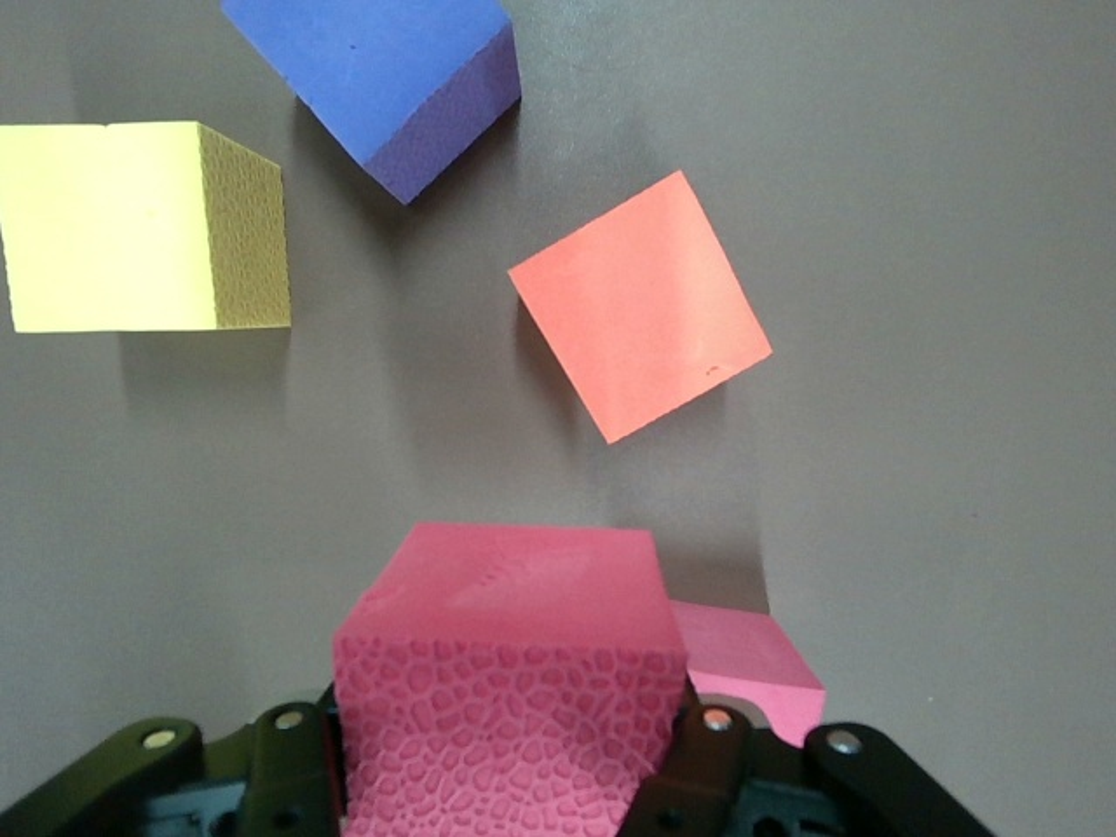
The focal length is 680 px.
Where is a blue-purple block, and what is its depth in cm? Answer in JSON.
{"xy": [405, 79], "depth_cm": 19.4}
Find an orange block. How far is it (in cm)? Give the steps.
Position in the image: (637, 304)
Edge pixels: (594, 222), (694, 397)
Size in the image = sqrt((694 - 594)**2 + (397 - 222)**2) = 202 px
Physical size ~ 6.1 cm
Distance = focal length * physical size / size in the image = 680 * 6.1 / 202 = 20.5 cm
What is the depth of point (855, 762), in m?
0.102
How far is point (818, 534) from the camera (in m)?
0.278
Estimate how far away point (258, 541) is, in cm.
27.7
